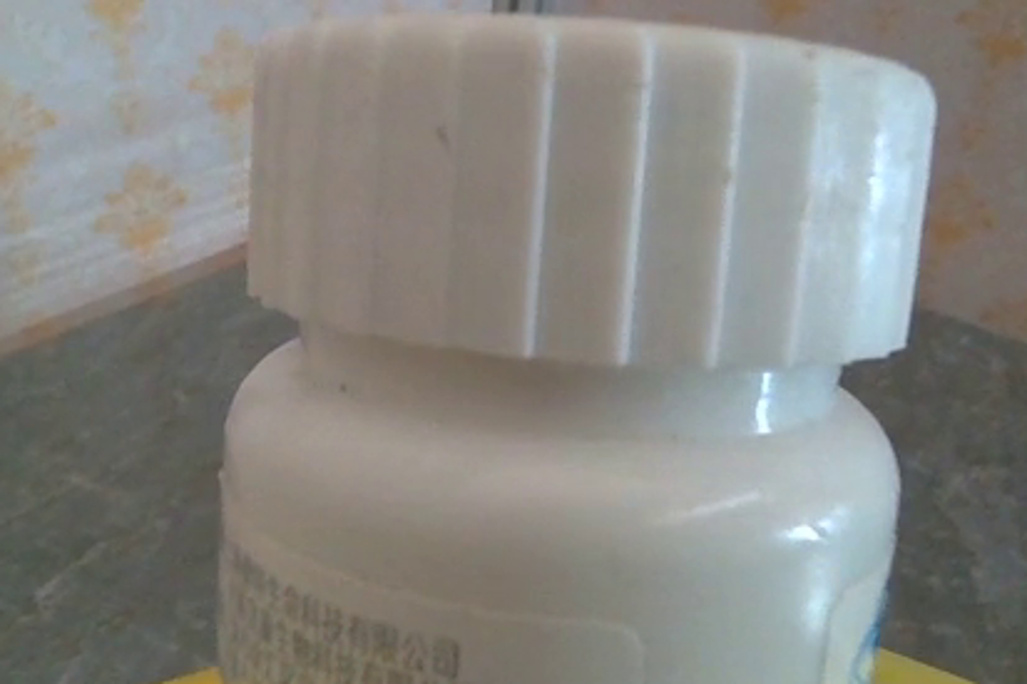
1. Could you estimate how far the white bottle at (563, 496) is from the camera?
~0.05 m
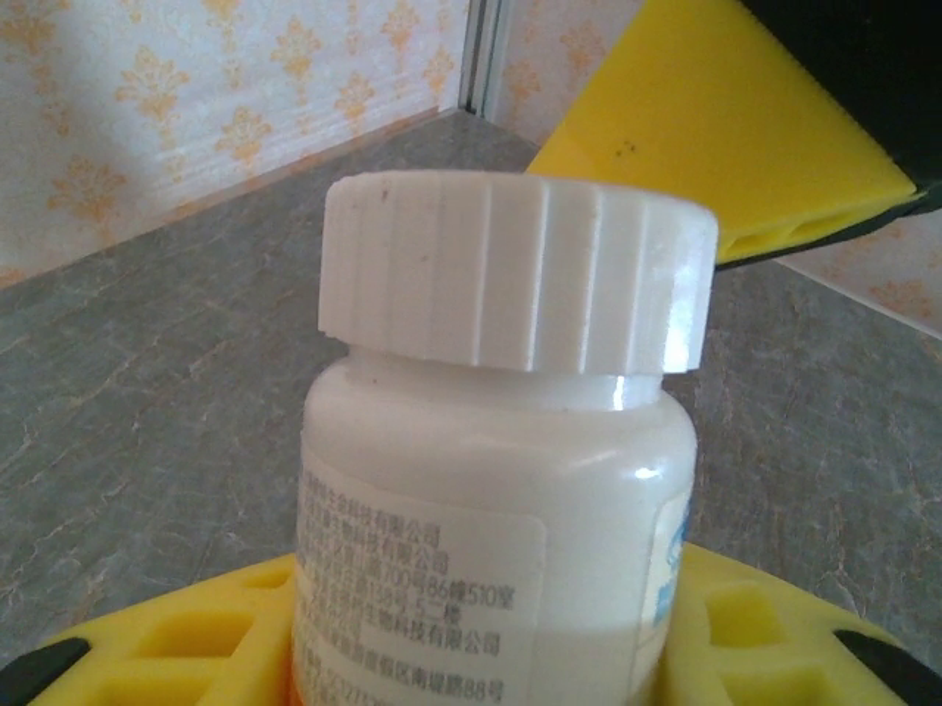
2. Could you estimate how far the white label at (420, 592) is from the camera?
~0.06 m
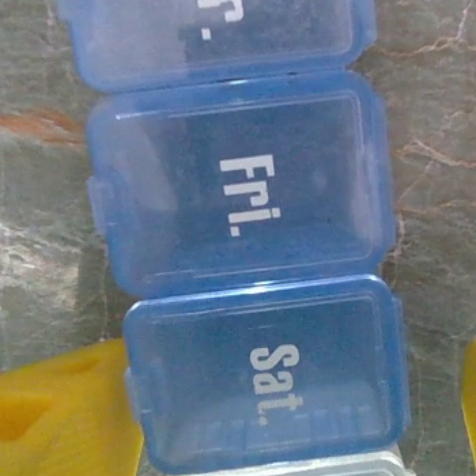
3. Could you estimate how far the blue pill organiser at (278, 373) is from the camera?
~0.08 m
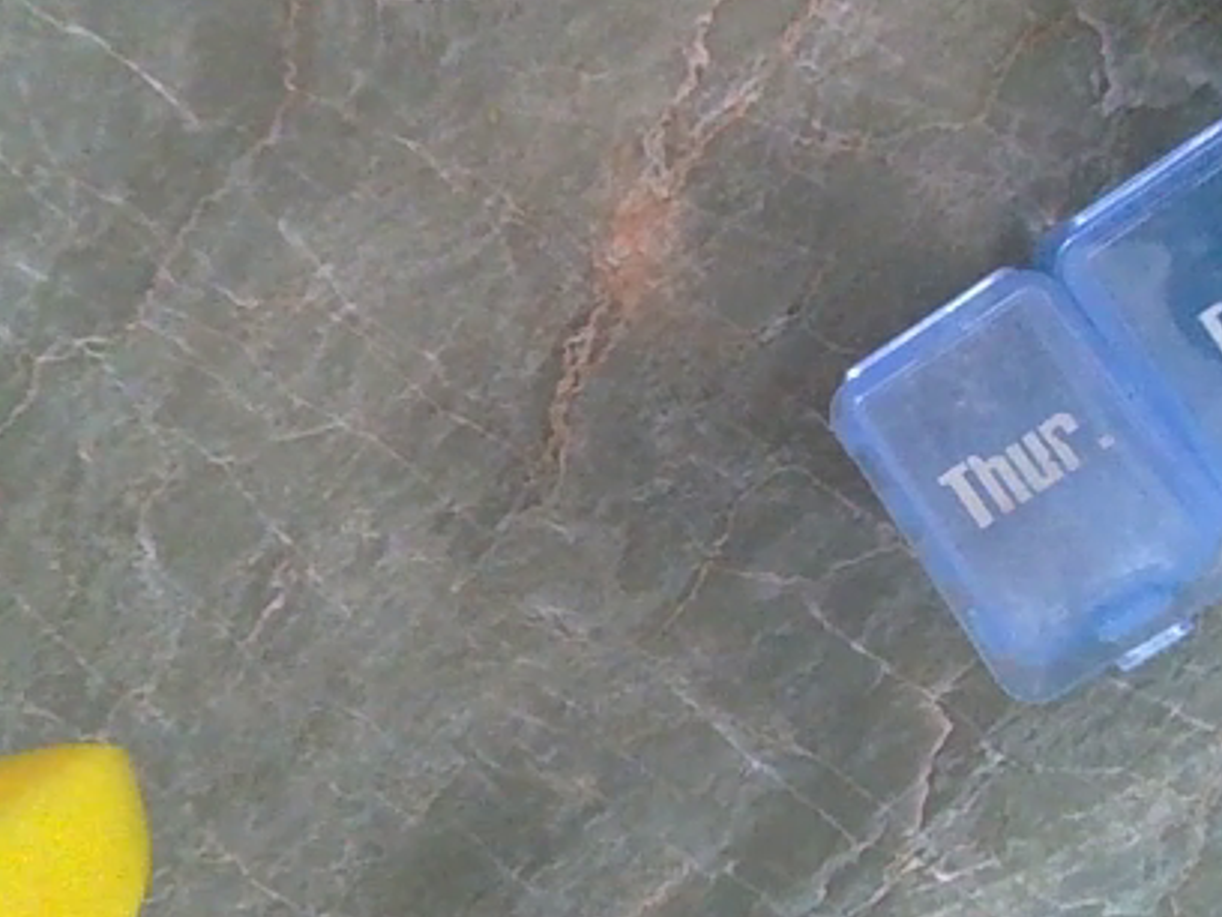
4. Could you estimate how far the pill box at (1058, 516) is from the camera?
~0.13 m
